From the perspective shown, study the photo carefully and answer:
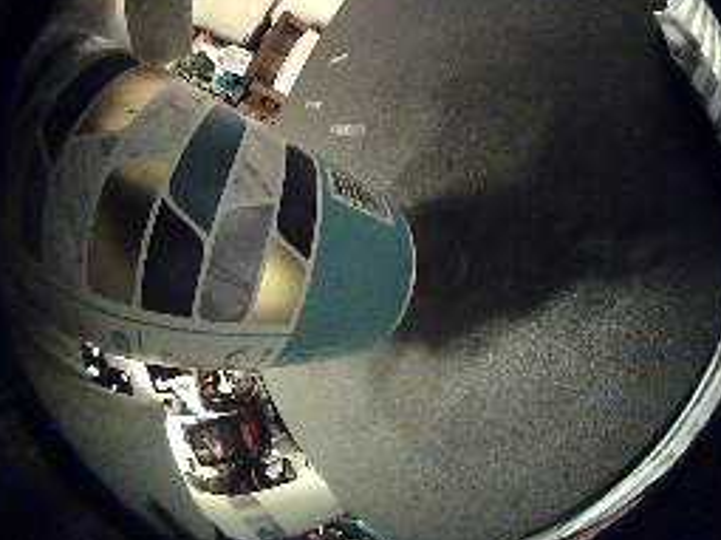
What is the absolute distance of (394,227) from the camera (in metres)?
0.079

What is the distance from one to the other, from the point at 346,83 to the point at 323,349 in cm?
22.6

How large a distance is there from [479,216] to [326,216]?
65 mm

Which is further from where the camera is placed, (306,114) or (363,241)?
(306,114)

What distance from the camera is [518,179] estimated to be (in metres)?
0.067

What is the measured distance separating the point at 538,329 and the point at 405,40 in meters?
0.213

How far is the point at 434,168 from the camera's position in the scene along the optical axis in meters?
0.096

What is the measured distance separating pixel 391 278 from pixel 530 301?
0.054 metres

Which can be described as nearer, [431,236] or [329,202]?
[329,202]

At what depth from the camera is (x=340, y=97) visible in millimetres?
163

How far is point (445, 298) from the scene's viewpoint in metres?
0.093

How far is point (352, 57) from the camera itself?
156mm

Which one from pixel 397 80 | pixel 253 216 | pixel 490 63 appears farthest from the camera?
pixel 397 80

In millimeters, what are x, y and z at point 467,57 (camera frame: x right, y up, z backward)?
(62, 118, -72)

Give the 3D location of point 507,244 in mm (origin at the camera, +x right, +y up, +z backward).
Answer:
(58, 7, -73)

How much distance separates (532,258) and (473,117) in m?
0.073

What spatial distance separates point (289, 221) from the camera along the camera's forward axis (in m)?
0.050

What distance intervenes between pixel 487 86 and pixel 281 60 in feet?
3.519

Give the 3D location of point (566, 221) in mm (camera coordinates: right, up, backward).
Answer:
(75, 12, -55)

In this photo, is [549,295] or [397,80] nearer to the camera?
[549,295]

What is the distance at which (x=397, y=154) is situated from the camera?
113 mm

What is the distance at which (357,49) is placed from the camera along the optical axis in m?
0.150

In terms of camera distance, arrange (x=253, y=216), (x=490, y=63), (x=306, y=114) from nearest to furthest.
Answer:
(x=253, y=216) < (x=490, y=63) < (x=306, y=114)
